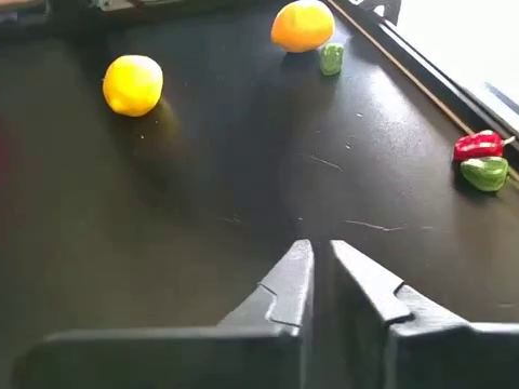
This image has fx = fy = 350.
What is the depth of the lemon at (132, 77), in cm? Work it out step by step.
Actual size ≈ 5.9 cm
Opposite edges: (132, 55), (132, 116)
Apparent size = 116 − 55 = 61 px
Depth = focal length × actual size / apparent size = 350 × 5.9 / 61 = 33.9 cm
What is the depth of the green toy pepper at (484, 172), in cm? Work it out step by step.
Actual size ≈ 2.8 cm
Opposite edges: (484, 158), (484, 190)
Apparent size = 190 − 158 = 32 px
Depth = focal length × actual size / apparent size = 350 × 2.8 / 32 = 30.6 cm
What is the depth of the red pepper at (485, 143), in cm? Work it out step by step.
Actual size ≈ 5.4 cm
Opposite edges: (454, 147), (512, 141)
Apparent size = √((512 − 454)² + (147 − 141)²) = 58 px
Depth = focal length × actual size / apparent size = 350 × 5.4 / 58 = 32.6 cm
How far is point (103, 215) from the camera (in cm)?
27.9
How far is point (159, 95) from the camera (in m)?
0.36
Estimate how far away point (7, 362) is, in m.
0.21
